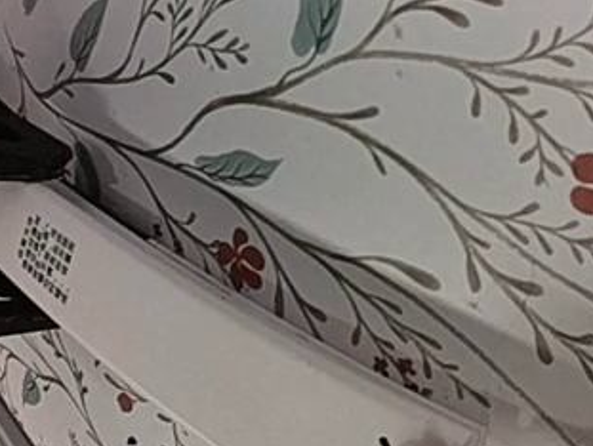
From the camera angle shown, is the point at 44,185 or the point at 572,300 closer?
the point at 572,300

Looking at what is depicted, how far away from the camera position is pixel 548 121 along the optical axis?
9.5 cm

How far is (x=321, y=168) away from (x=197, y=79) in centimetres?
4.3

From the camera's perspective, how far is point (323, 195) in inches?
5.13

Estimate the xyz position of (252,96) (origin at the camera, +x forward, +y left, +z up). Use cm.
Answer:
(13.9, 1.0, 2.7)

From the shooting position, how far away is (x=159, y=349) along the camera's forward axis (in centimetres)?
13.5

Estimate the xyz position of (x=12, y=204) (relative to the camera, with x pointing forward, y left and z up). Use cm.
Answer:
(17.2, 8.0, 0.3)

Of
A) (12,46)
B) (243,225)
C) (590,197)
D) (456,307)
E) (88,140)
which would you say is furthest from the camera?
(12,46)

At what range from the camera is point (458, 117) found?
106mm

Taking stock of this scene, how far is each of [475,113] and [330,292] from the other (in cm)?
5.0

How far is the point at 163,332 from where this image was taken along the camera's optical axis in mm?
135

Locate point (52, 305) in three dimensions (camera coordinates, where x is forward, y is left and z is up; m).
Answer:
(0.158, 0.062, -0.022)

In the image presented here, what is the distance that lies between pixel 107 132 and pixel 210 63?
5.3 cm

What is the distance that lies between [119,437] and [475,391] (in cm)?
15.2

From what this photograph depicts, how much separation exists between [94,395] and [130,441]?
0.078 ft

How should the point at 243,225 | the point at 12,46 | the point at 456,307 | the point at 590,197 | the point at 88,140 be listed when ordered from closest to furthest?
the point at 590,197 → the point at 456,307 → the point at 243,225 → the point at 88,140 → the point at 12,46

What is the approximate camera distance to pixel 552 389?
0.104 metres

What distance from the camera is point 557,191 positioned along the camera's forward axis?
0.096 metres

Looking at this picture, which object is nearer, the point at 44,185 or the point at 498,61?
the point at 498,61

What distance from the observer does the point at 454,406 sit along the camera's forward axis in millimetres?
118

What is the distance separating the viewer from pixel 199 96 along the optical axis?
0.152 meters

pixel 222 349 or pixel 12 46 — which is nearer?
pixel 222 349

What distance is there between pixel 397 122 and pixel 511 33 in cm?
2.7
